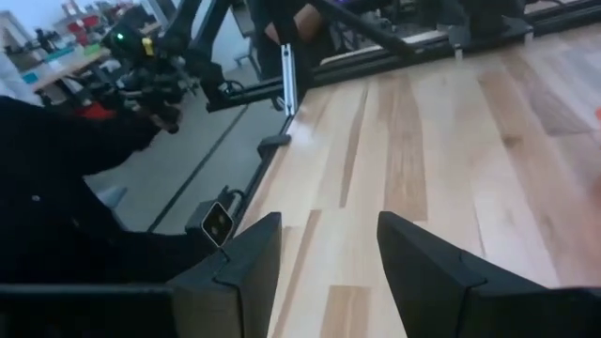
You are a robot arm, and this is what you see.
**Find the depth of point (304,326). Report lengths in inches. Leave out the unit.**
10.4

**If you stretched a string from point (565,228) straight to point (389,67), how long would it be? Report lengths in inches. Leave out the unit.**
17.8

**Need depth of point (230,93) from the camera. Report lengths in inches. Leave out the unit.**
30.4

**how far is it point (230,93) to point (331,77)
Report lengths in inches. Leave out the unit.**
10.6

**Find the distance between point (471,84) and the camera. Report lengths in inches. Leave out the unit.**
18.6

